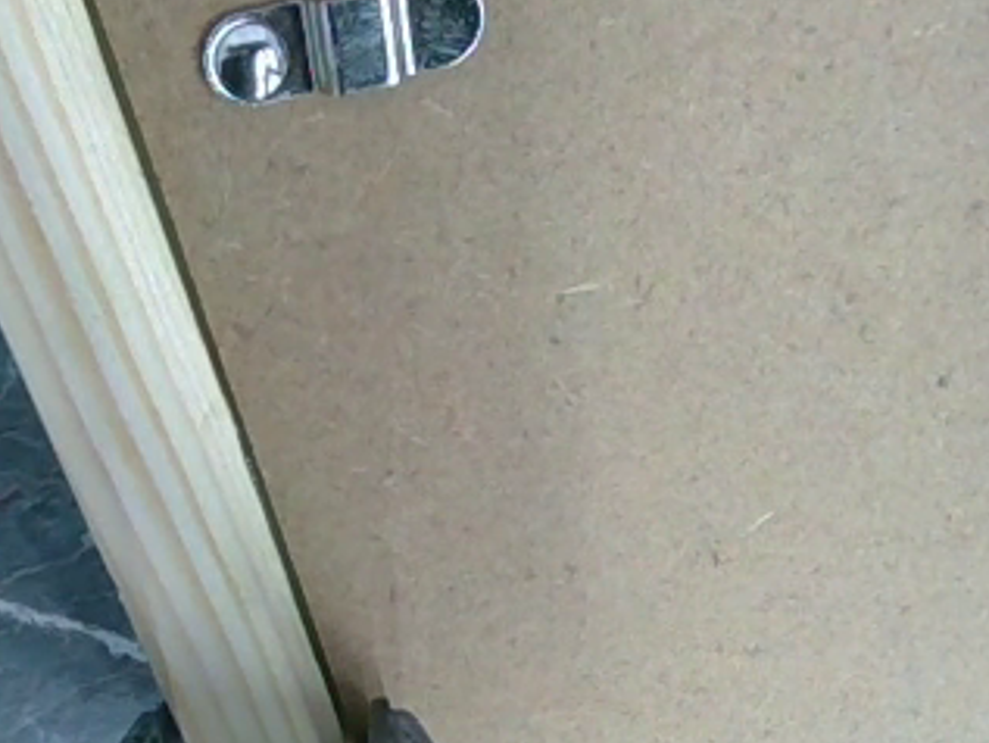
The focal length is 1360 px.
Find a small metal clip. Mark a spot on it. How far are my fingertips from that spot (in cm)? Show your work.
Where the fingertips would meet: at (281, 741), depth ~ 14.9 cm
Small metal clip: at (338, 45), depth ~ 11.7 cm
Ahead = object depth - fingertip depth = 11.7 - 14.9 = -3.2 cm
Right of the fingertips ~ 0.5 cm
Down from the fingertips ~ -6.4 cm
Straight-line distance = sqrt(ahead**2 + right**2 + down**2) = sqrt((-3.2)**2 + 0.5**2 + (-6.4)**2) = 7.2 cm
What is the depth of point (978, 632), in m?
0.17
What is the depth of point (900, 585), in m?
0.17
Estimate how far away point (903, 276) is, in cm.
14.3
